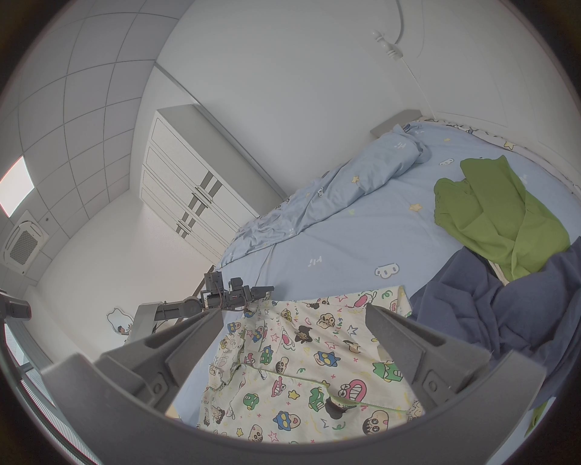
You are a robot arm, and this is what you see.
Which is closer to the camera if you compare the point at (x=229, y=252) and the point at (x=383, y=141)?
point at (x=383, y=141)
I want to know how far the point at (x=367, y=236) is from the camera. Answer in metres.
0.407
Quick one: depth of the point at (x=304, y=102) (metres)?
1.151
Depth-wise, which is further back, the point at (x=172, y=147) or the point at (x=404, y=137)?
point at (x=172, y=147)
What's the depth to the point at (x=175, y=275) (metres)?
2.329
